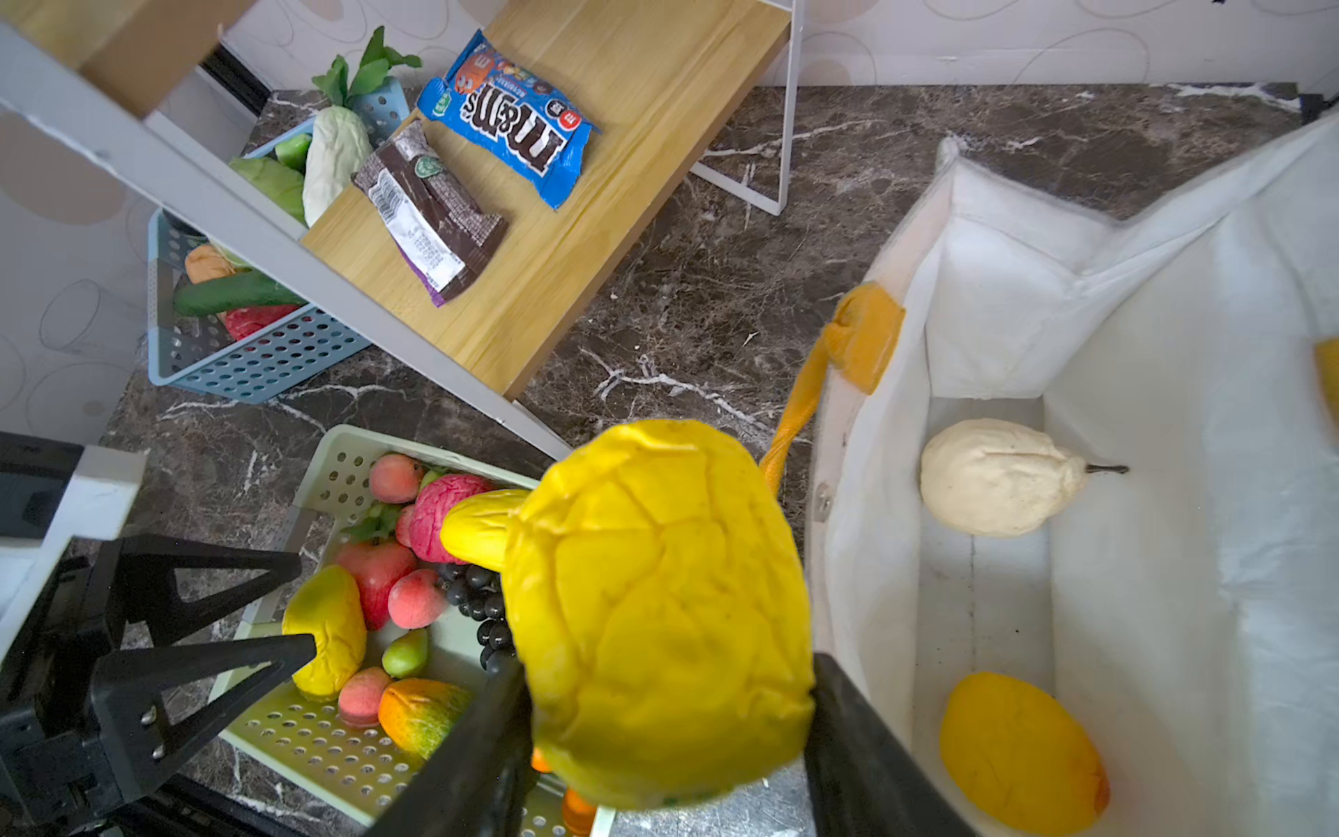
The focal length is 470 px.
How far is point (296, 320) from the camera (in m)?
0.410
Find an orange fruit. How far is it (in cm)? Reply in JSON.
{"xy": [1022, 754], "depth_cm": 24.5}
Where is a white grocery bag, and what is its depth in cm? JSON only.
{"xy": [1160, 290], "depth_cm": 22.4}
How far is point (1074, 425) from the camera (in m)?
0.302
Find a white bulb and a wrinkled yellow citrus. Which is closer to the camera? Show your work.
White bulb: at (992, 475), depth ~ 28.2 cm
Wrinkled yellow citrus: at (653, 616), depth ~ 7.6 cm
Depths: 7.6 < 28.2
Closer to the camera: wrinkled yellow citrus
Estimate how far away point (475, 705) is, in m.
0.080
